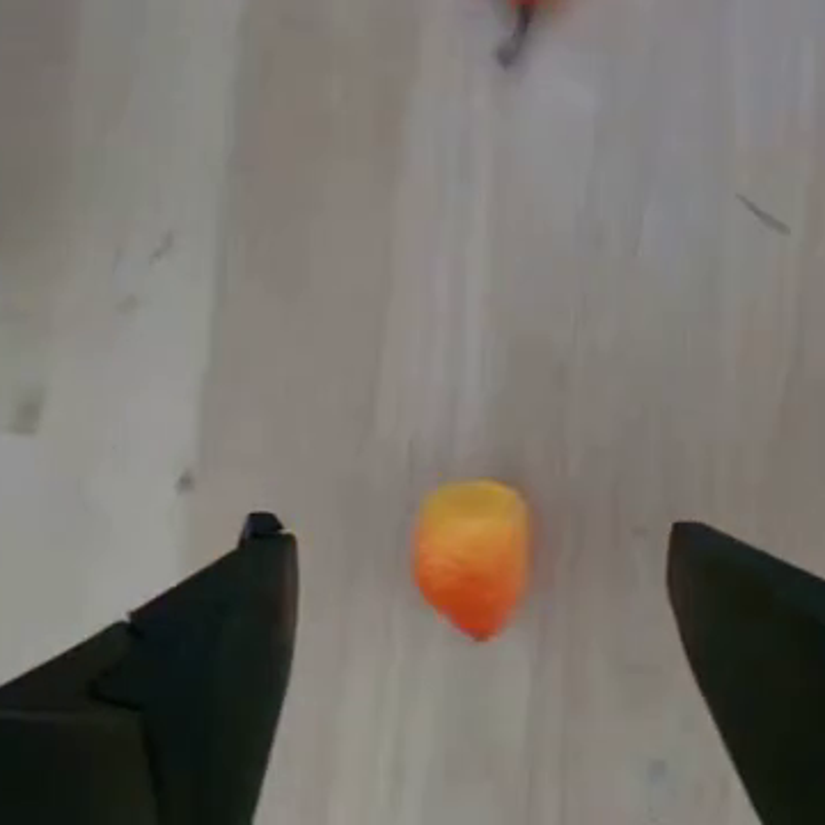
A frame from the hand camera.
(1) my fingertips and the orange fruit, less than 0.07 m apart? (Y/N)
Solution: Y
